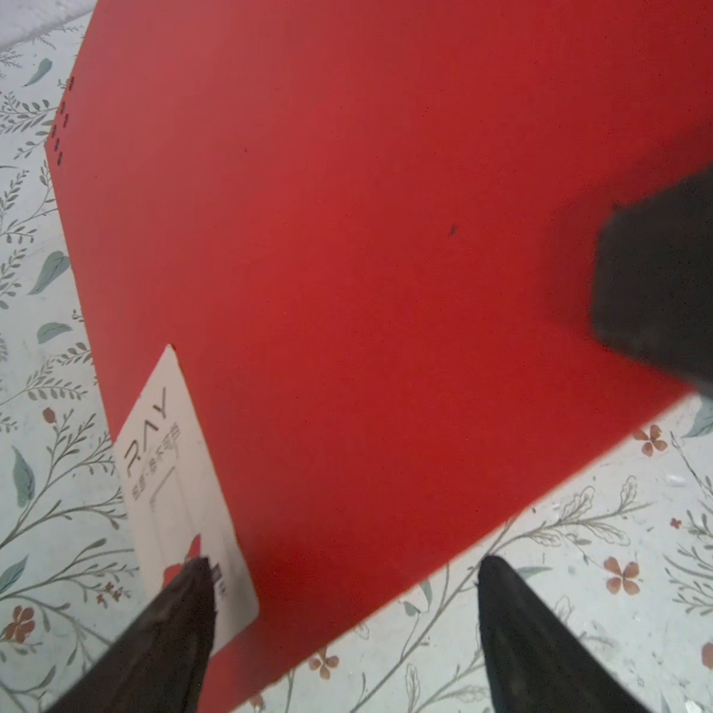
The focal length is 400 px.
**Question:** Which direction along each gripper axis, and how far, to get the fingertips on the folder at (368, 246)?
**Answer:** right 0.5 cm, up 6.9 cm, forward 2.0 cm

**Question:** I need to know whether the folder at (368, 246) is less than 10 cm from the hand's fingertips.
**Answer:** yes

